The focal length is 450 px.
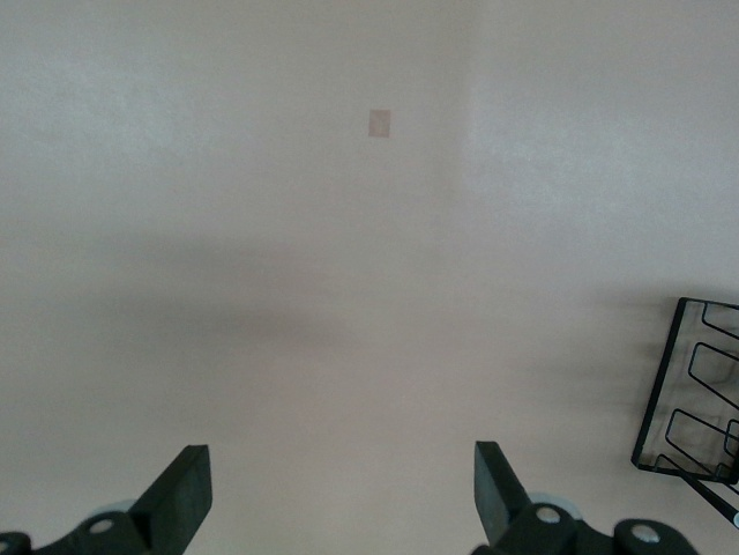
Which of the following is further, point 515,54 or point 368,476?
point 368,476

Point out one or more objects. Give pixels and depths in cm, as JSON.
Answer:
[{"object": "holder", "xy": [693, 392], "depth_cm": 55.8}]

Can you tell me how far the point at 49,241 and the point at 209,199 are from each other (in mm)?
208

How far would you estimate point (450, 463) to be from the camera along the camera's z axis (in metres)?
0.58

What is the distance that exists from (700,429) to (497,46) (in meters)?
0.53

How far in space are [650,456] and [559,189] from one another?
14.45 inches

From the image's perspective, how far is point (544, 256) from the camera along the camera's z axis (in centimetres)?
53.1

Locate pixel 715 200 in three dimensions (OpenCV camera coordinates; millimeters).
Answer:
(397, -95, 515)

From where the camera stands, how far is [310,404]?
1.879 feet

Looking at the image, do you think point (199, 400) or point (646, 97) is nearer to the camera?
point (646, 97)

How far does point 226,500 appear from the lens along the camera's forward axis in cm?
60.2

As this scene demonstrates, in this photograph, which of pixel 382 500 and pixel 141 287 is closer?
pixel 141 287

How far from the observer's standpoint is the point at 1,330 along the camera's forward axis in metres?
0.56

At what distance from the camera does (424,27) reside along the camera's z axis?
0.49m

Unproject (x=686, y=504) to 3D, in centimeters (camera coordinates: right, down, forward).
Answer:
(41.5, 29.4, 58.8)

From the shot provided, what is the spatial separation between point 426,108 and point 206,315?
0.36 m

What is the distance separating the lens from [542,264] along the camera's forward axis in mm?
533

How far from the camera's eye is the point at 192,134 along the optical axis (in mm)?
514
